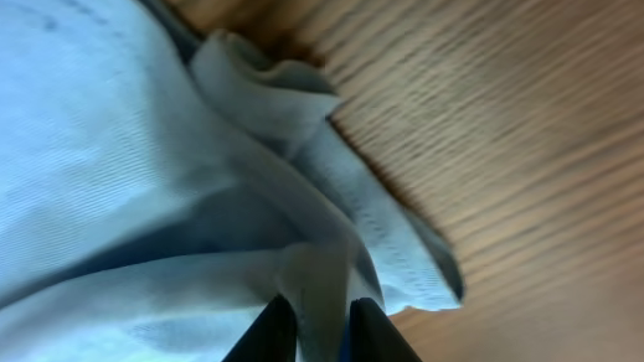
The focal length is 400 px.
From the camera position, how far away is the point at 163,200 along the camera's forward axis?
0.112 metres

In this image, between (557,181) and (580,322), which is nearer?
(557,181)

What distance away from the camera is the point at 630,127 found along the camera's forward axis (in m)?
0.116

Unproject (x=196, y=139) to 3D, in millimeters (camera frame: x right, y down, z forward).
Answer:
(-31, -10, 100)

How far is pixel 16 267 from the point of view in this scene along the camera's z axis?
0.125m

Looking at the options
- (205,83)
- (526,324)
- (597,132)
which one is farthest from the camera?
(526,324)

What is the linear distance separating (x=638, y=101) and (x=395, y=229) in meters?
0.076

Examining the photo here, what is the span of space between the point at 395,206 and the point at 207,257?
0.059 meters

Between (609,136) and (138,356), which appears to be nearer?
(609,136)

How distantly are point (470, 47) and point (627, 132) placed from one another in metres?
0.060

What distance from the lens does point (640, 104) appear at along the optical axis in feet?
0.362

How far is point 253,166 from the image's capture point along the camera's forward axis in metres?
0.105

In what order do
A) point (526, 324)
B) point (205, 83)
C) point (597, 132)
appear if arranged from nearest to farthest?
point (205, 83)
point (597, 132)
point (526, 324)

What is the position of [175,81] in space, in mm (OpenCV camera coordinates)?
(-33, -23, 91)

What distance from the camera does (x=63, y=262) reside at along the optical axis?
12.5cm

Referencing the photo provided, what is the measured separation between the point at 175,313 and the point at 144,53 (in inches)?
3.13

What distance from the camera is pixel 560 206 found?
0.452 ft

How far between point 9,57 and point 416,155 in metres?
0.102

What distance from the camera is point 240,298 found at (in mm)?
123

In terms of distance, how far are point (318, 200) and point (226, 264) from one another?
3.5 cm

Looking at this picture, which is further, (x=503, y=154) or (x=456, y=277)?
(x=456, y=277)

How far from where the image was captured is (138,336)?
131 millimetres

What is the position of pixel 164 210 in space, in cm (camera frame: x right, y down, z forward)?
(-4.5, 0.8, 11.4)
